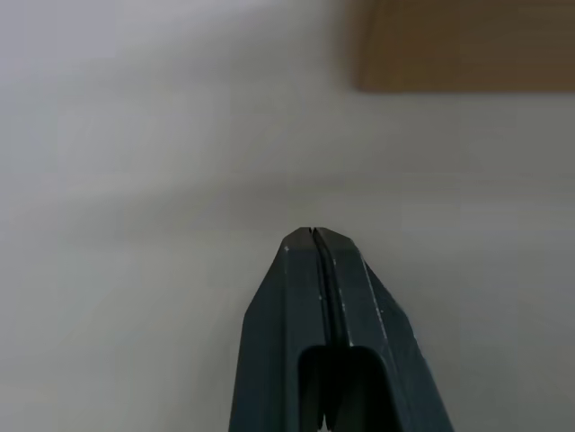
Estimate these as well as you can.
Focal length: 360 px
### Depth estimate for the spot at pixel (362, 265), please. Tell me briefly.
The z-distance from the camera to the spot at pixel (362, 265) is 7 centimeters.

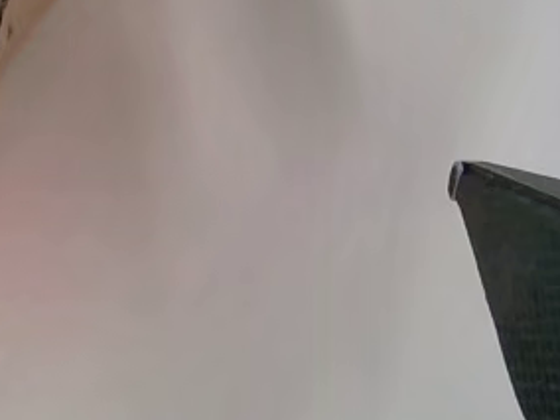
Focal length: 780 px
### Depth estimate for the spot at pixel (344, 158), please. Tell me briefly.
The z-distance from the camera to the spot at pixel (344, 158) is 14 centimeters.

